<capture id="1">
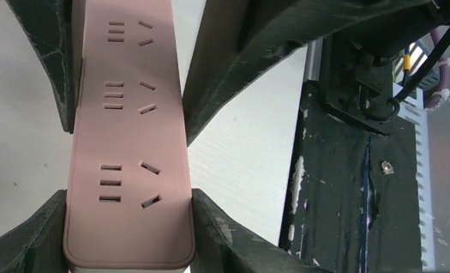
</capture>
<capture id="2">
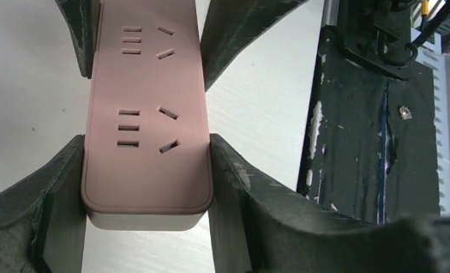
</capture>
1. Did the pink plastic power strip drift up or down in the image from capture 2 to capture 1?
down
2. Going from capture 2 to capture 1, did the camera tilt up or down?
up
